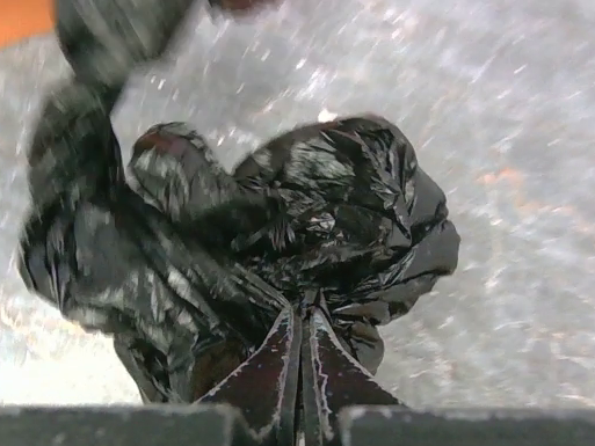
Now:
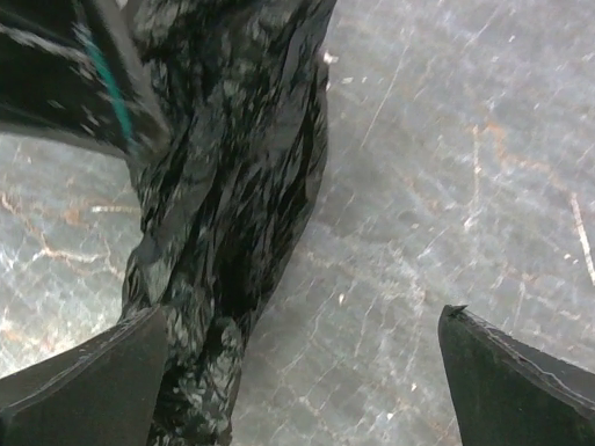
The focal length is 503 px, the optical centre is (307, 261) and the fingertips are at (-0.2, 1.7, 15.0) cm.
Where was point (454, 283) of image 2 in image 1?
[480, 352]
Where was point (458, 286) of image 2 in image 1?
[486, 355]
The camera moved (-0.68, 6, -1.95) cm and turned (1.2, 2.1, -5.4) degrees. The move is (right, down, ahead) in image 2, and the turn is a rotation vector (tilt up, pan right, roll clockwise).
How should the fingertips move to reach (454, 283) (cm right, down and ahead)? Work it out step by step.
In image 1: (480, 352)
Lens distortion: small
Without the rotation = (480, 352) rotated by (-1.2, -2.1, 5.4) degrees = (451, 377)
Parallax in y = 377 - 283 = 94 px
Pixels from centre = 377 - 261 = 116 px
Depth = (focal length · move down - pixels from centre · move ahead) / parallax = (503 · 6 - 116 · (-1.95)) / 94 = (3018 - (-226.2)) / 94 = 3244.2 / 94 = 34.5 cm
Right of the camera = (x - centre x) · depth / focal length = (454 - 307) · 34.5 / 503 = 10.1 cm
Down from the camera = (y - centre y) · depth / focal length = (283 - 261) · 34.5 / 503 = 1.5 cm
From the fingertips = (right, down, depth) - fingertips = (10.1, 1.5, 34.5) - (-0.2, 1.7, 15.0) = (10.3, -0.2, 19.5) cm
Would the fingertips close on that exact spot? no
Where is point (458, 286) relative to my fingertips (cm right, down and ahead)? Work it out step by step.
In image 1: (486, 355)
Lens distortion: small
Without the rotation = (486, 355) rotated by (-1.2, -2.1, 5.4) degrees = (456, 380)
Parallax in y = 380 - 286 = 94 px
Pixels from centre = 380 - 261 = 119 px
Depth = (focal length · move down - pixels from centre · move ahead) / parallax = (503 · 6 - 119 · (-1.95)) / 94 = (3018 - (-232.05)) / 94 = 3250.05 / 94 = 34.6 cm
Right of the camera = (x - centre x) · depth / focal length = (458 - 307) · 34.6 / 503 = 10.4 cm
Down from the camera = (y - centre y) · depth / focal length = (286 - 261) · 34.6 / 503 = 1.7 cm
From the fingertips = (right, down, depth) - fingertips = (10.4, 1.7, 34.6) - (-0.2, 1.7, 15.0) = (10.6, 0.0, 19.6) cm
Would the fingertips close on that exact spot? no
